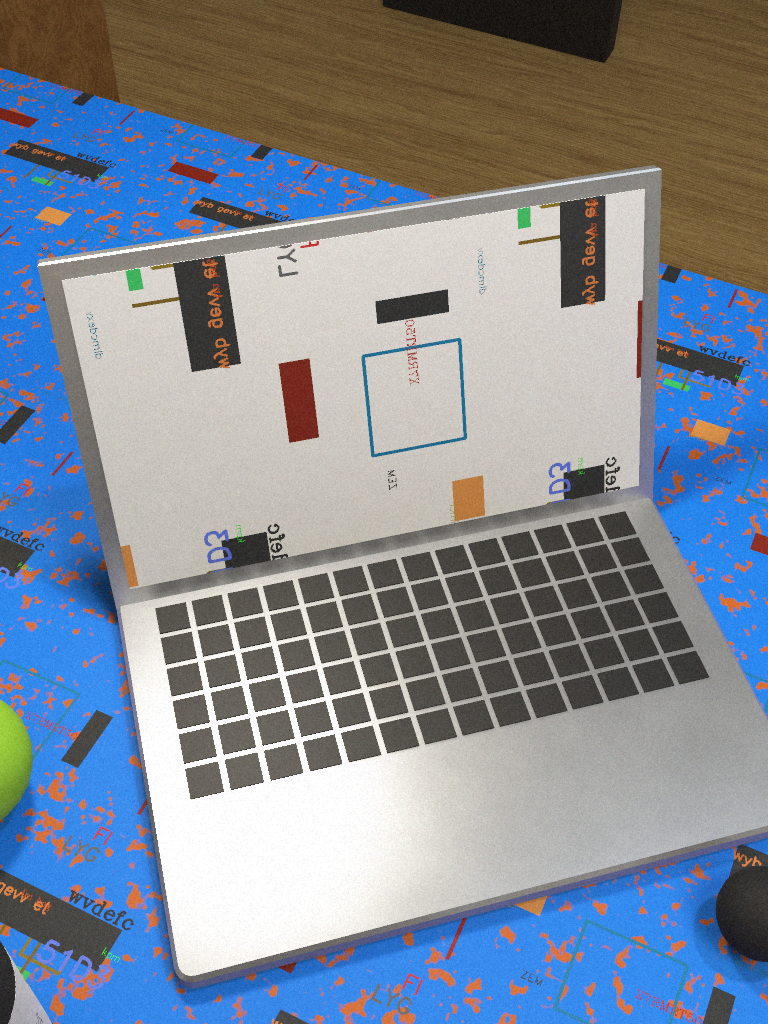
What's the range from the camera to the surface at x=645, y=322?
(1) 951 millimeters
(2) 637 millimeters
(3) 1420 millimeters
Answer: (2)
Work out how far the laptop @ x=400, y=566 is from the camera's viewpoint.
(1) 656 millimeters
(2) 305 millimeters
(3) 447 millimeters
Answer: (1)
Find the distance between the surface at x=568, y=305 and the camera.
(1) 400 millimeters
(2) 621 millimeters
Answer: (2)
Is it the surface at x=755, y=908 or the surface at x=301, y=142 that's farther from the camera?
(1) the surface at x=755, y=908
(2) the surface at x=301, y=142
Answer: (2)
